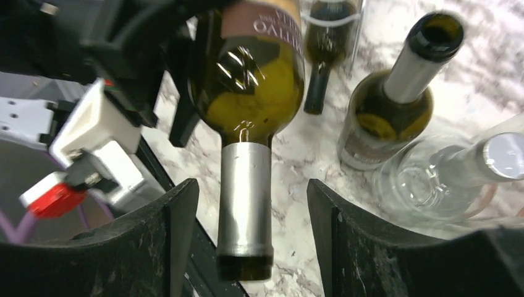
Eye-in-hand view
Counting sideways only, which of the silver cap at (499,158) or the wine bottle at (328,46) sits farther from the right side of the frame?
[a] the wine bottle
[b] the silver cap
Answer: a
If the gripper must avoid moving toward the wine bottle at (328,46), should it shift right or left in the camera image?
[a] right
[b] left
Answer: b
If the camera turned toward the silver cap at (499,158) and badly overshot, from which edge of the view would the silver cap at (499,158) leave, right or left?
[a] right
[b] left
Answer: b
